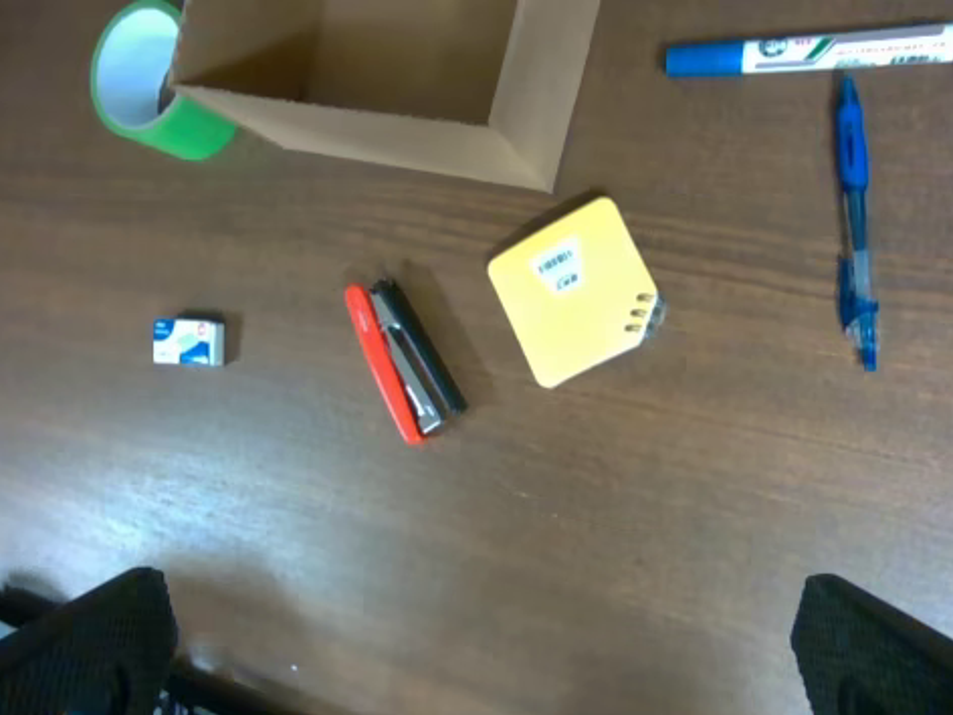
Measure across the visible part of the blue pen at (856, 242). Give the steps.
Physical size ≈ 12.9 cm
Edges: (855, 87), (858, 354)
Size in pixels = sqrt((858 - 855)^2 + (354 - 87)^2) = 267 px
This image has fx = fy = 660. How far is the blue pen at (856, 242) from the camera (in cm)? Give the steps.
Depth = focal length * physical size / size in pixels = 660 * 12.9 / 267 = 31.9 cm
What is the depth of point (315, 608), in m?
0.43
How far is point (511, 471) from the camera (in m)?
0.38
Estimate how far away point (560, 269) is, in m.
0.36
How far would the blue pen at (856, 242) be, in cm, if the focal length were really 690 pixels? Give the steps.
Depth = focal length * physical size / size in pixels = 690 * 12.9 / 267 = 33.3 cm
